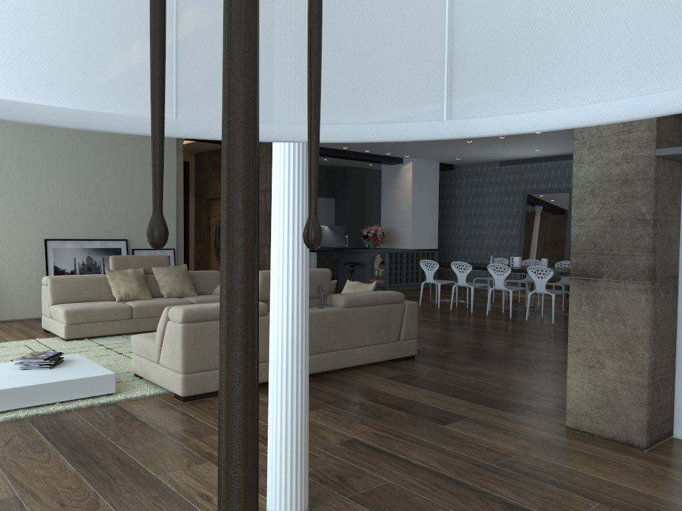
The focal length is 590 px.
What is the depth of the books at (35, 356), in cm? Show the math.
Endpoints: (18, 358), (61, 355)
Real size ≈ 34.7 cm
Size in the image = √((61 − 18)² + (358 − 355)²) = 43 px
Distance from the camera = focal length × real size ÷ size in the image = 590 × 34.7 ÷ 43 = 476.1 cm
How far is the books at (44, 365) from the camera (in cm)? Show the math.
Endpoints: (20, 368), (63, 361)
Real size ≈ 34.8 cm
Size in the image = √((63 − 20)² + (368 − 361)²) = 44 px
Distance from the camera = focal length × real size ÷ size in the image = 590 × 34.8 ÷ 44 = 466.6 cm
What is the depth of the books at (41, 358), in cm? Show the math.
Endpoints: (20, 360), (58, 356)
Real size ≈ 30.3 cm
Size in the image = √((58 − 20)² + (360 − 356)²) = 38 px
Distance from the camera = focal length × real size ÷ size in the image = 590 × 30.3 ÷ 38 = 470.4 cm
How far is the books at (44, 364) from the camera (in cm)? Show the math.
Endpoints: (20, 368), (62, 361)
Real size ≈ 34.2 cm
Size in the image = √((62 − 20)² + (368 − 361)²) = 43 px
Distance from the camera = focal length × real size ÷ size in the image = 590 × 34.2 ÷ 43 = 469.3 cm
